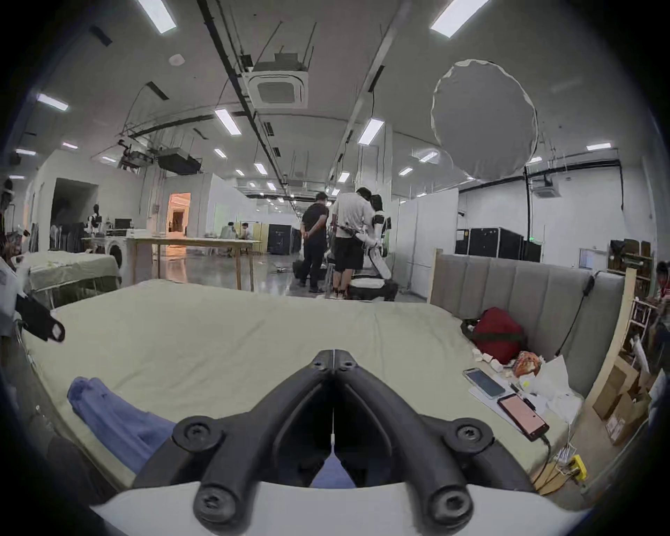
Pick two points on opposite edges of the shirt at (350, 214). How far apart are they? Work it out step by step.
Physical size ≈ 50.8 cm
Edge pixels: (337, 216), (374, 211)
Size in the image = √((374 − 337)² + (216 − 211)²) = 37 px
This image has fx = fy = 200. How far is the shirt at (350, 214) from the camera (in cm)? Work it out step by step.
Depth = focal length × physical size ÷ size in the image = 200 × 50.8 ÷ 37 = 274.6 cm
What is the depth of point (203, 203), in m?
5.794
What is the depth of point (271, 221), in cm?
773.8
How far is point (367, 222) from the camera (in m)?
2.610
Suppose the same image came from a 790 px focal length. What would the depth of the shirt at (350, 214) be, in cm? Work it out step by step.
Depth = focal length × physical size ÷ size in the image = 790 × 50.8 ÷ 37 = 1084.6 cm
